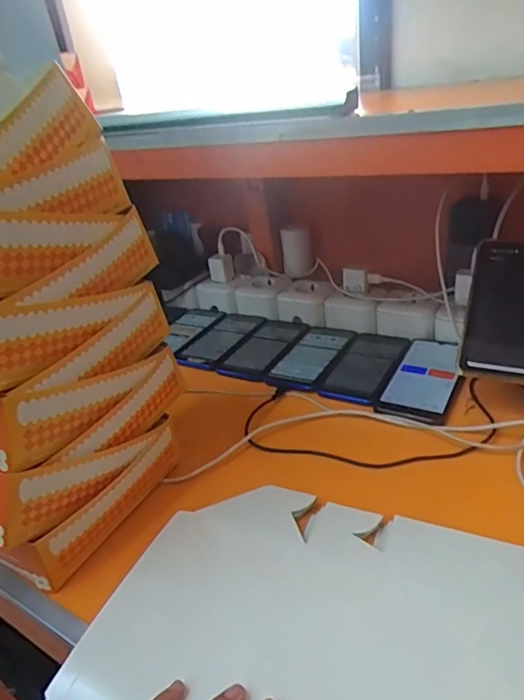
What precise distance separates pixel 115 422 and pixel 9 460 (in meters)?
0.091

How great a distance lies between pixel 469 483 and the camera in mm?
457

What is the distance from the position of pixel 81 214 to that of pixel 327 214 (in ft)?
1.683

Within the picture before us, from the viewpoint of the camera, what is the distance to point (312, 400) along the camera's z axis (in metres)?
0.615

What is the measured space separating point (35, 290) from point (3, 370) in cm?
6.0

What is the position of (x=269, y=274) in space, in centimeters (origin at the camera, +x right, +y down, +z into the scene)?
(1.4, -13.0, 86.1)

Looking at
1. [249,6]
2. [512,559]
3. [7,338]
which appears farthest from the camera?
[249,6]

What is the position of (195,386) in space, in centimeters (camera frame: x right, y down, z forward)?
(-8.2, 4.5, 61.8)

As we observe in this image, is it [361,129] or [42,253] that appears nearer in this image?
[42,253]

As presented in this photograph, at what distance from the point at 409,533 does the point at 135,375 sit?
0.873ft

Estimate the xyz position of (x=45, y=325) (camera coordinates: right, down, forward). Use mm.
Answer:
(-158, -18, 365)

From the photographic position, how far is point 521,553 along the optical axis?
37.9 centimetres

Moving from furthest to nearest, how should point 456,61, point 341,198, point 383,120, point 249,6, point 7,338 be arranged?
point 249,6
point 341,198
point 456,61
point 383,120
point 7,338

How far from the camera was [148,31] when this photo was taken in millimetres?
1179

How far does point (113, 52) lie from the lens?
3.392 feet

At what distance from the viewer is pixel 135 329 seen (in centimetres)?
44.0

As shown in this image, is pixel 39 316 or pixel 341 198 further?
pixel 341 198

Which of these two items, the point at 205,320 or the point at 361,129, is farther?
the point at 205,320

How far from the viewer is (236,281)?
34.52 inches

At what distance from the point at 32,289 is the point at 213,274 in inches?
21.22

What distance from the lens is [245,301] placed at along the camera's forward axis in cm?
83.7

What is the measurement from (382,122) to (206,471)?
1.272 ft

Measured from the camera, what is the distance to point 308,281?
82.5cm
